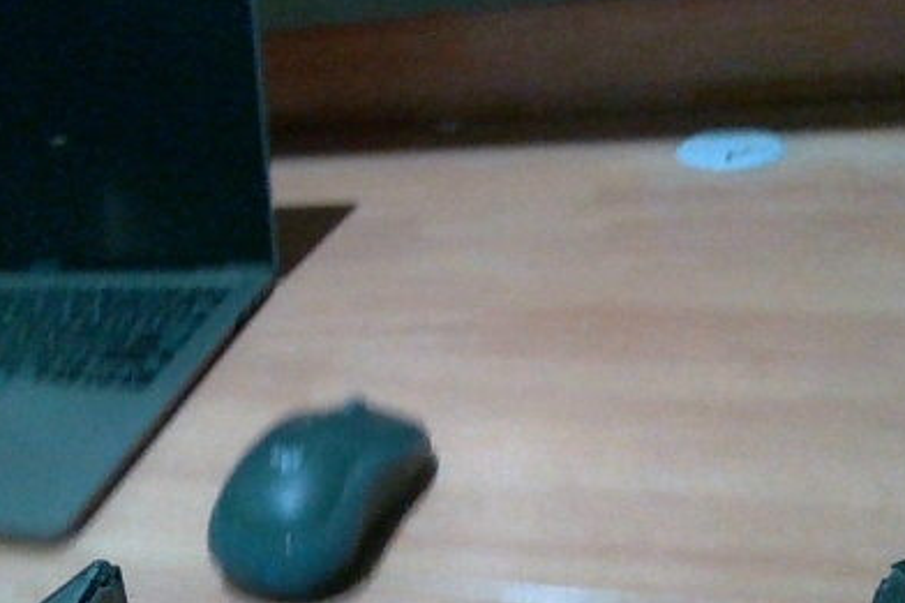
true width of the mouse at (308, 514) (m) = 0.06
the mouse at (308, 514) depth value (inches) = 12
